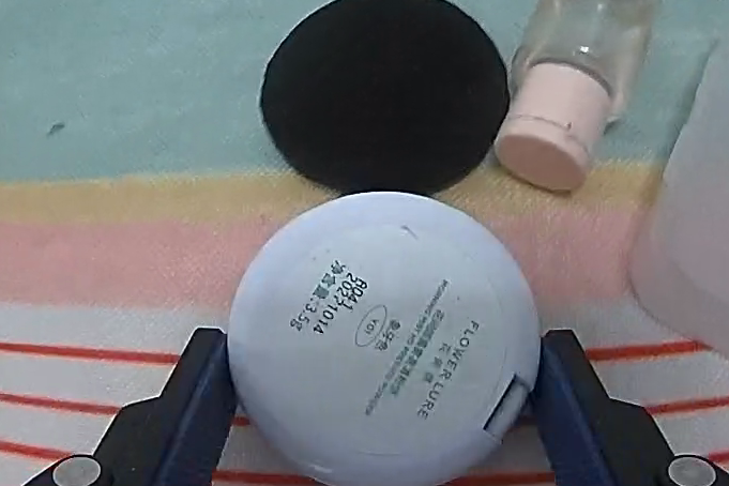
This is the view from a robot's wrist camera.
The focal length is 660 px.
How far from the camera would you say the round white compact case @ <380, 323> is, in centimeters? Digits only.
11.3
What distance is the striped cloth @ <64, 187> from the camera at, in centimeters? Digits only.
15.3
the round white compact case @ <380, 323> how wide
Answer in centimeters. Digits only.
5.6
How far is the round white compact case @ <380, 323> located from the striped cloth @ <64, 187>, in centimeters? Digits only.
9.2
